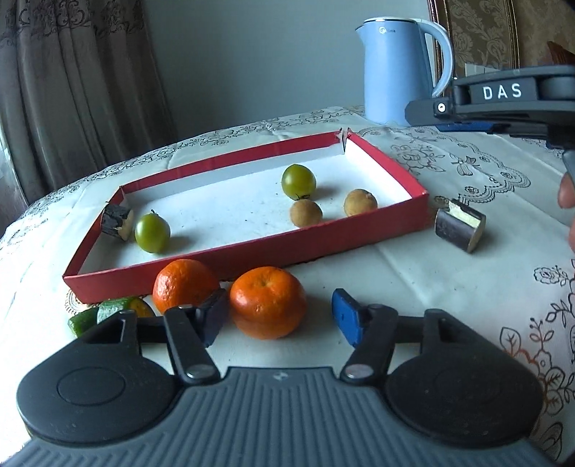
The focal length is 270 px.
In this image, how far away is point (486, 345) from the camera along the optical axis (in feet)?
0.20

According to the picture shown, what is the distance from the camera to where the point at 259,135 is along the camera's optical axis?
0.50 m

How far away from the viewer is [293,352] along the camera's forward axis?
0.469ft

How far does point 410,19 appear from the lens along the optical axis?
357mm

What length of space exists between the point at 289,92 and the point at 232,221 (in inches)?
40.00

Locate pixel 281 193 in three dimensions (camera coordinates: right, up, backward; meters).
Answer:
(-0.007, 0.043, -0.291)

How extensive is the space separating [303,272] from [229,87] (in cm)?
114.6

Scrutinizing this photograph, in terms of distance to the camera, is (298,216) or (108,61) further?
(108,61)

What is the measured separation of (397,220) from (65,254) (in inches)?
14.68

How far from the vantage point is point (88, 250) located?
214mm

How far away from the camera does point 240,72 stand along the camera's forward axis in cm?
102.8

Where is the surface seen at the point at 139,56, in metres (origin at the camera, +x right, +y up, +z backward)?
(-0.689, 0.833, -0.925)

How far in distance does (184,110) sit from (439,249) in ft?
4.25

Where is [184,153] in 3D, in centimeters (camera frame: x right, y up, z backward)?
(-19.9, 15.6, -48.2)

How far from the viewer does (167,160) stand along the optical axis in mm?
469

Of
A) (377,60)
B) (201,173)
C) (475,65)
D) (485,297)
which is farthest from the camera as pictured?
(475,65)

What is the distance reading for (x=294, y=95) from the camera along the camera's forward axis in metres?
1.08

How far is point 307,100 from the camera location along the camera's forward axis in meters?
1.09

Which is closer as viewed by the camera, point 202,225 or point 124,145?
point 202,225

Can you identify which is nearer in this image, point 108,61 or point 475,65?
point 475,65

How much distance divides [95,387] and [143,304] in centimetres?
12.1

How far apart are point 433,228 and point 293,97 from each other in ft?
3.49

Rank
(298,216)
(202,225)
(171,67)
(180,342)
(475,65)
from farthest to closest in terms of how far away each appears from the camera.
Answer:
(171,67), (475,65), (202,225), (298,216), (180,342)
